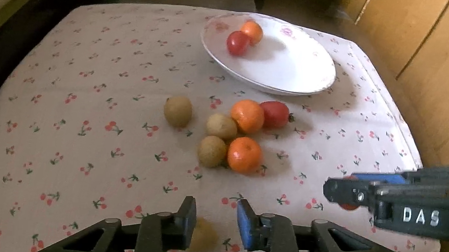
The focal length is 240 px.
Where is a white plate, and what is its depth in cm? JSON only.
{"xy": [300, 73], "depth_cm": 31.5}
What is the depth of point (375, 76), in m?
0.373
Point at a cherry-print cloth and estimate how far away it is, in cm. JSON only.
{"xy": [74, 141], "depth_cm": 20.3}
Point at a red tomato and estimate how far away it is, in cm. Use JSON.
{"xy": [237, 42], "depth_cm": 29.2}
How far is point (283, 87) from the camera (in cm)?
29.1
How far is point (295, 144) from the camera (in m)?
0.253
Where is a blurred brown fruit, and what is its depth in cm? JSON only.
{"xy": [203, 236], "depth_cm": 18.4}
